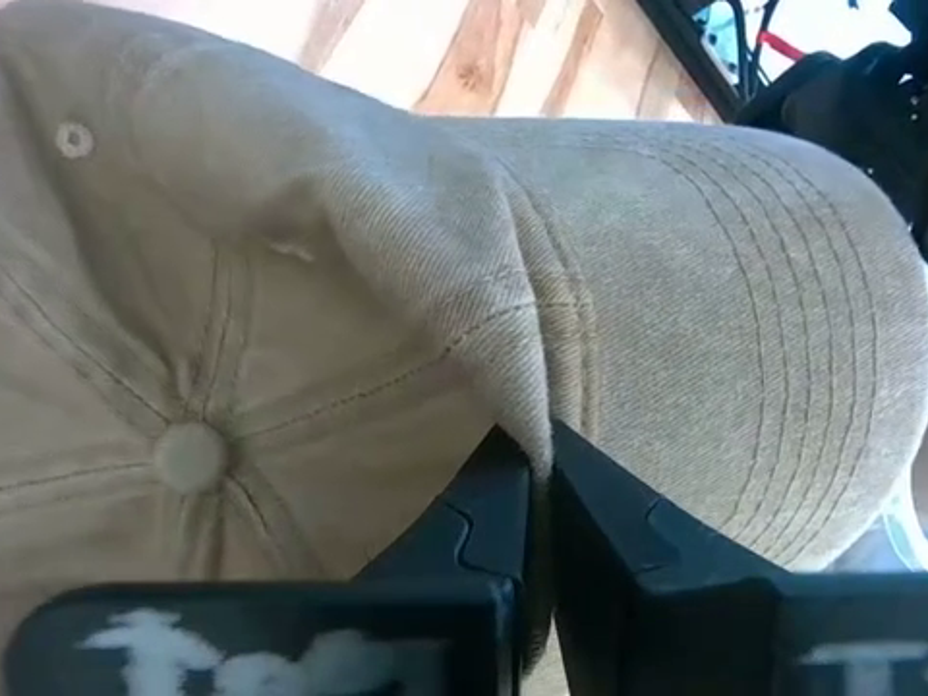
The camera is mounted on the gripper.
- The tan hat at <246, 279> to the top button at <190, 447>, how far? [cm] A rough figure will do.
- About 4 cm apart.
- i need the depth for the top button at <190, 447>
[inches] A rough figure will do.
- Roughly 5 in from the viewpoint.
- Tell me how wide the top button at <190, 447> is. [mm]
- Just about 16 mm.
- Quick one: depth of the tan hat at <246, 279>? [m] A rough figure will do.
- That's 0.13 m.
